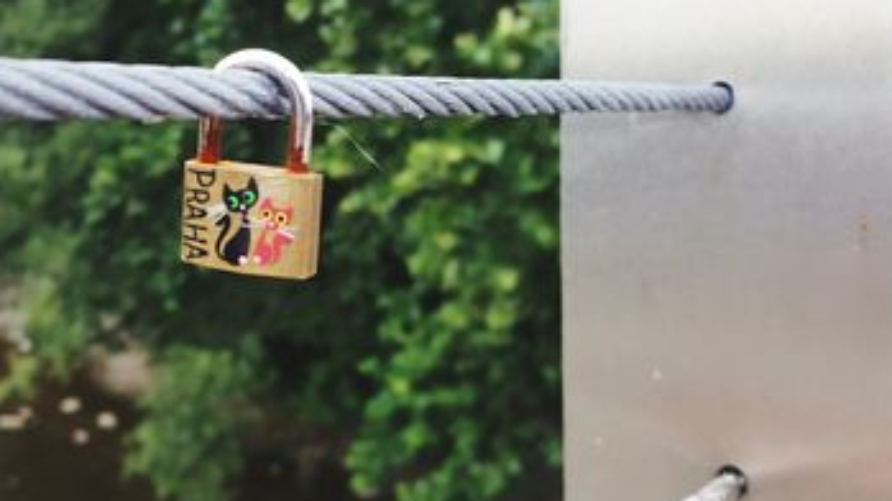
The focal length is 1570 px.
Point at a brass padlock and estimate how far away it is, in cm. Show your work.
Position in the image: (254, 192)
Opposite edges: (246, 274), (272, 52)
Span in the image = sqrt((272 - 246)^2 + (274 - 52)^2) = 224 px
Real span: about 6.6 cm
Depth = focal length * real span / span in the image = 1570 * 6.6 / 224 = 46.3 cm
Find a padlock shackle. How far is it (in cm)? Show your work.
Position in the image: (292, 93)
Opposite edges: (213, 162), (300, 72)
Span in the image = sqrt((300 - 213)^2 + (162 - 72)^2) = 125 px
Real span: about 3.4 cm
Depth = focal length * real span / span in the image = 1570 * 3.4 / 125 = 42.7 cm
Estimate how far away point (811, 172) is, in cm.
56.5
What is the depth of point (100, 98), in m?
0.390
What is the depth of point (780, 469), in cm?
57.7
